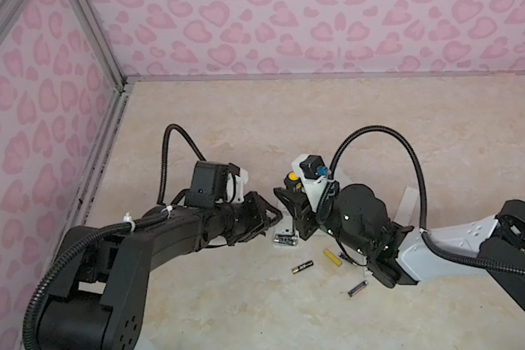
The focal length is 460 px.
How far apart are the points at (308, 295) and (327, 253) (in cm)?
8.8
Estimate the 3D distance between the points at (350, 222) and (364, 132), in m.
0.14
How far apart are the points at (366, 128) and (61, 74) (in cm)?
70.8
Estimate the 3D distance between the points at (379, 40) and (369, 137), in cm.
50.1
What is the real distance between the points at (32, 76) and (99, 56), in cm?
25.9
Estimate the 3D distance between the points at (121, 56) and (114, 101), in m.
0.12
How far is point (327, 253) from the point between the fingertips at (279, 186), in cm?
17.9
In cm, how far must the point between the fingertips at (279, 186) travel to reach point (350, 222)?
20.2
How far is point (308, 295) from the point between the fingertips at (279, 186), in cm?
21.3
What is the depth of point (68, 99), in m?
1.05
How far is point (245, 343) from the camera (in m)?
0.82
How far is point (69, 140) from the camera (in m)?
1.05
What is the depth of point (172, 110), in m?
1.17
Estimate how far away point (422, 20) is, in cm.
113.3
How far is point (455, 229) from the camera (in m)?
0.61
